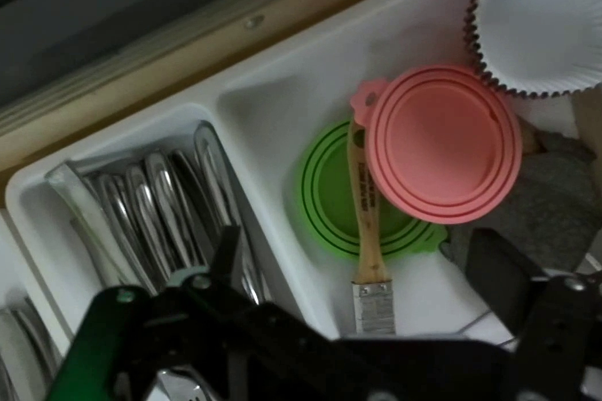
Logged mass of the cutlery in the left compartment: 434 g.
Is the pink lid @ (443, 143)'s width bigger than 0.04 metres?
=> yes
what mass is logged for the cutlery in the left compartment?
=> 434 g
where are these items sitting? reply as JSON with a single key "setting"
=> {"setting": "white compartmented organizer tray in a drawer"}
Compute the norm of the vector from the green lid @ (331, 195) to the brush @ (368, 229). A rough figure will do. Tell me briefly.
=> The distance separating the green lid @ (331, 195) and the brush @ (368, 229) is roughly 0.03 metres.
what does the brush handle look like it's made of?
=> The brush handle looks like it's made of wood.
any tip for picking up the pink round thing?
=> Grip it gently by its rim or tab, since it looks flexible and overlaps other items.
